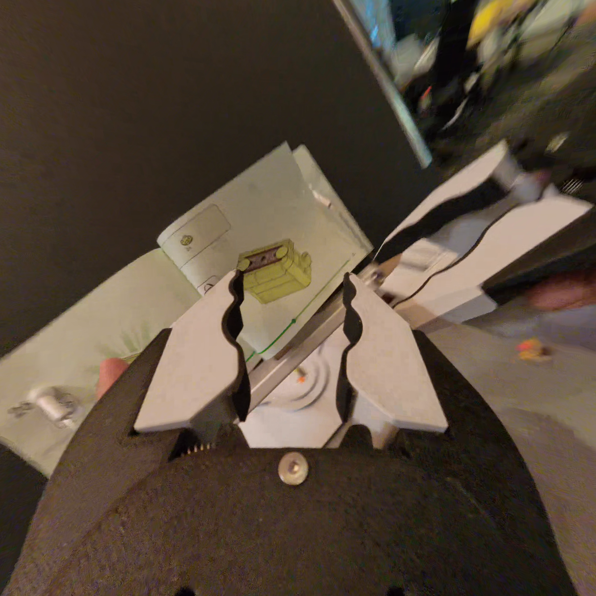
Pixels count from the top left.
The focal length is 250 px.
1. I want to know how far the spot at pixel 240,228 is from the camera. Use cm.
It's about 17.5 centimetres away.
2. I want to know how far the spot at pixel 542,185 is from the camera. Use cm.
It's about 12.6 centimetres away.
3. I want to know how far the spot at pixel 9,185 is from the camera. Use cm.
It's about 14.0 centimetres away.
4. I want to know how far the spot at pixel 122,320 is from the camera. Use cm.
It's about 15.2 centimetres away.
5. I want to know how far the spot at pixel 178,147 is from the camera. Use cm.
It's about 16.9 centimetres away.
6. I want to know how far the spot at pixel 457,35 is from the camera. Use cm.
It's about 144.1 centimetres away.
